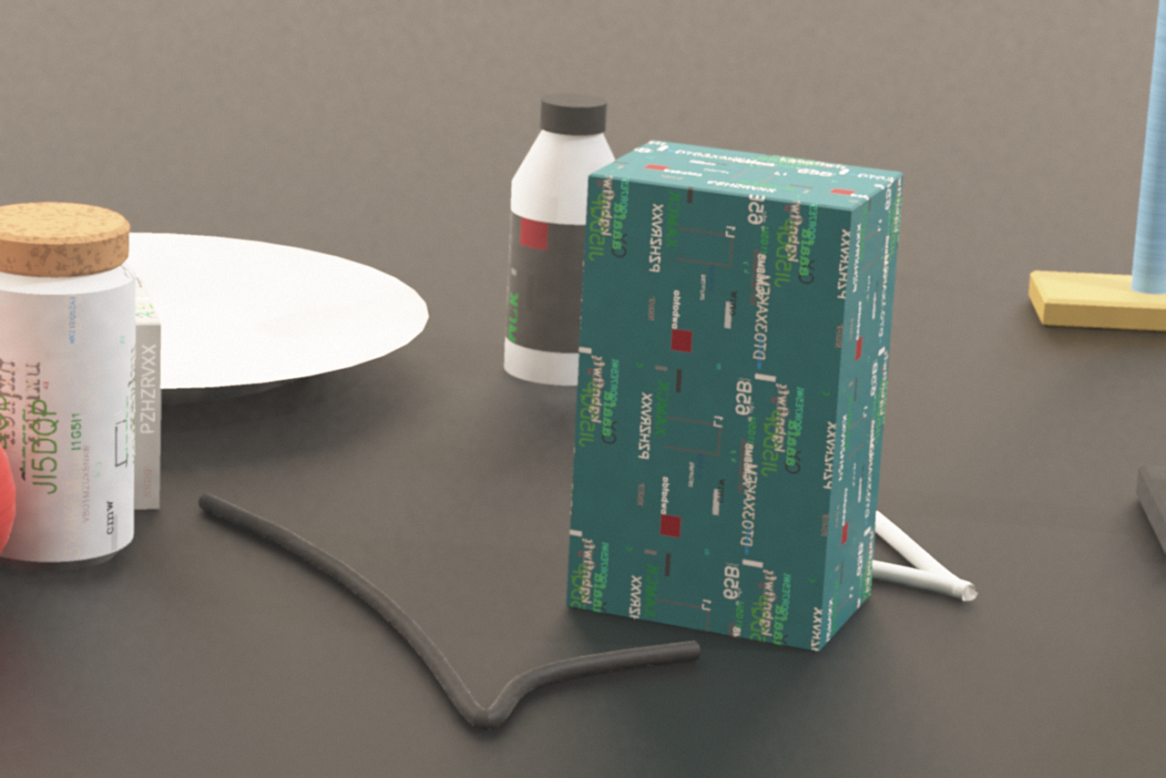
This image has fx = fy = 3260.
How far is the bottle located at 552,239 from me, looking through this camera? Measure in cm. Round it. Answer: 146 cm
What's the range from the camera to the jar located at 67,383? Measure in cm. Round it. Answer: 119 cm
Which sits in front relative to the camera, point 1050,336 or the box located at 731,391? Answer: the box located at 731,391
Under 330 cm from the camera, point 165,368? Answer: yes
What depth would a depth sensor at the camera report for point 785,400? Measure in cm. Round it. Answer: 115 cm
